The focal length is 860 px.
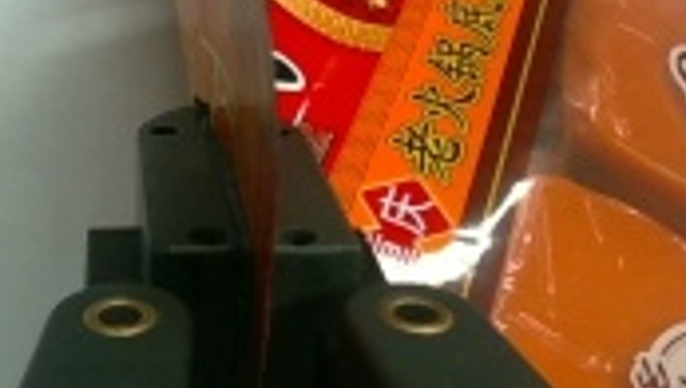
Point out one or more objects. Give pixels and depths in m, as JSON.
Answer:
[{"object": "orange bag", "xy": [509, 136], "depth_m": 0.148}]

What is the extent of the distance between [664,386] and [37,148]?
9.4 centimetres

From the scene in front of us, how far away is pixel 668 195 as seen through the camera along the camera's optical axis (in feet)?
0.503

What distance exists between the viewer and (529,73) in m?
0.158

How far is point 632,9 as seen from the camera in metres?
0.177

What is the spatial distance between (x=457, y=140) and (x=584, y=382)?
0.136ft

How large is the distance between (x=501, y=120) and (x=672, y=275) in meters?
0.035

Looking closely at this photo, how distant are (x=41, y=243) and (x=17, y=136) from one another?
1.7cm

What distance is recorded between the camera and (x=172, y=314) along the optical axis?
7.5cm

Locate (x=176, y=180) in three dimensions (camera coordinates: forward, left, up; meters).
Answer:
(0.096, 0.019, 0.002)

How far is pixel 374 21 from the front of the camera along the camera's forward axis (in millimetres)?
154

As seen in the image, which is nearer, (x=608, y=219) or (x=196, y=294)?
(x=196, y=294)

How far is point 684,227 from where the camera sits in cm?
15.1

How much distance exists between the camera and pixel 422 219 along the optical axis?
5.18 inches

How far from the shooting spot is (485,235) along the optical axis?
13.4 centimetres

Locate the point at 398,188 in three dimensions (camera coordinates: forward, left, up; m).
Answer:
(0.134, -0.008, 0.001)

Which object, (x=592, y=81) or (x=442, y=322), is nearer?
(x=442, y=322)

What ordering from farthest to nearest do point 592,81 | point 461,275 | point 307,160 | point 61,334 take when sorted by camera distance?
point 592,81 > point 461,275 > point 307,160 > point 61,334
